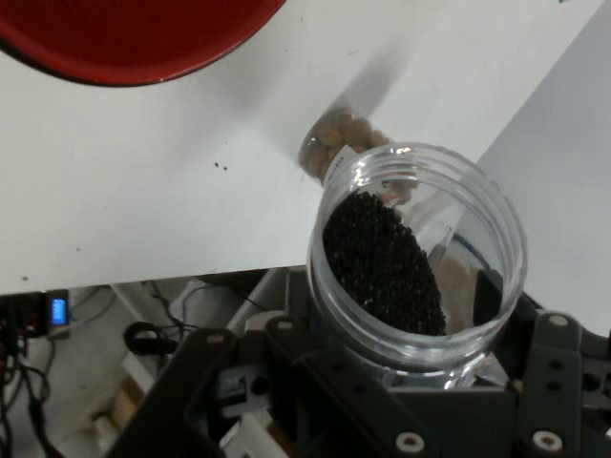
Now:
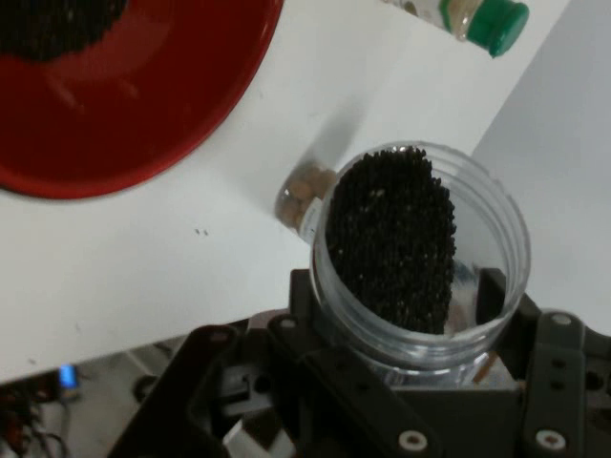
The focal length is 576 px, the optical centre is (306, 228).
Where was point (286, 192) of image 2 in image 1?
[314, 138]
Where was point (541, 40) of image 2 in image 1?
[590, 17]
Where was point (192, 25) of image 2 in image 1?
out of view
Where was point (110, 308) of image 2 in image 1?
[114, 236]
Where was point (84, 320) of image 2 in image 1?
[86, 245]
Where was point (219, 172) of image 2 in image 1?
[247, 101]
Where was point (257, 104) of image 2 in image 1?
[297, 29]
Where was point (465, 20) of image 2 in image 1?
out of view
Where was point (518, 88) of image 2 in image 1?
[557, 67]
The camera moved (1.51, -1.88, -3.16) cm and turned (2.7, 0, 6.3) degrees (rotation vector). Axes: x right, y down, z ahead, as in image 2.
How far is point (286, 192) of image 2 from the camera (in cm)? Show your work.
Same point in image 1: (314, 138)
Lens distortion: small
With the camera's turn undone = (314, 138) rotated by (-2.7, 0, -6.3) degrees = (306, 165)
Parallax in y = 165 − 192 = -27 px
Pixels from centre = 165 − 228 = -63 px
Depth = (focal length × move down − pixels from centre × move ahead) ÷ parallax = (576 × (-1.88) − (-63) × (-3.16)) ÷ (-27) = (-1082.88 − 199.08) ÷ (-27) = -1281.96 ÷ (-27) = 47.5 cm
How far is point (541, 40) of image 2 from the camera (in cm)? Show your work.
Same point in image 1: (590, 17)
Lens distortion: small
With the camera's turn undone = (590, 17) rotated by (-2.7, 0, -6.3) degrees = (562, 18)
Parallax in y = 18 − 40 = -22 px
Pixels from centre = 18 − 228 = -210 px
Depth = (focal length × move down − pixels from centre × move ahead) ÷ parallax = (576 × (-1.88) − (-210) × (-3.16)) ÷ (-22) = (-1082.88 − 663.6) ÷ (-22) = -1746.48 ÷ (-22) = 79.4 cm
